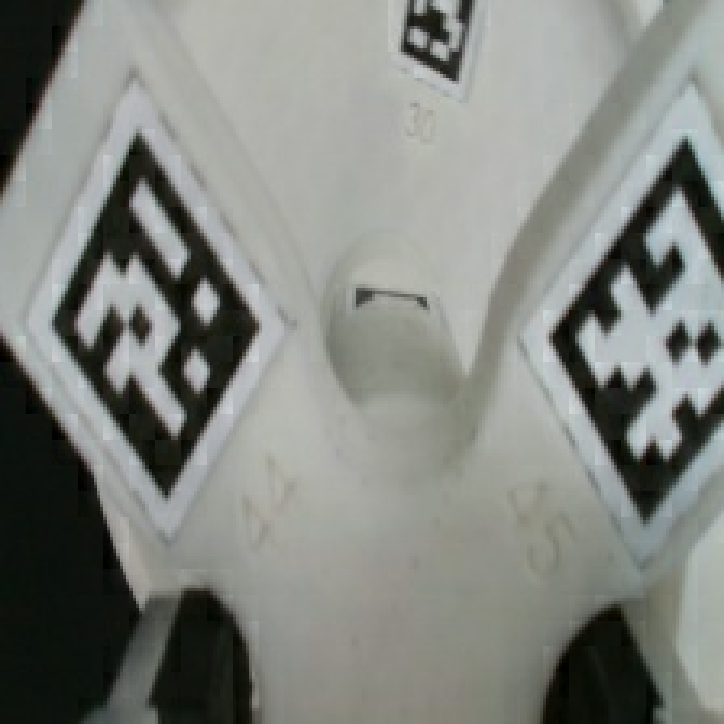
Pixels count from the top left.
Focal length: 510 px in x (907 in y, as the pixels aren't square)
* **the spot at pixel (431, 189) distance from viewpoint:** 0.171 m.
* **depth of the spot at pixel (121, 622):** 0.202 m.
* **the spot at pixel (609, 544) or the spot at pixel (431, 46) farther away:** The spot at pixel (431, 46).
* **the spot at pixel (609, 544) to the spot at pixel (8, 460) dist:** 0.208 m.
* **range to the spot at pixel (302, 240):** 0.174 m.
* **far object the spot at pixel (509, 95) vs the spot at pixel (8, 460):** The spot at pixel (8, 460).
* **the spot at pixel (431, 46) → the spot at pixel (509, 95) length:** 0.027 m.
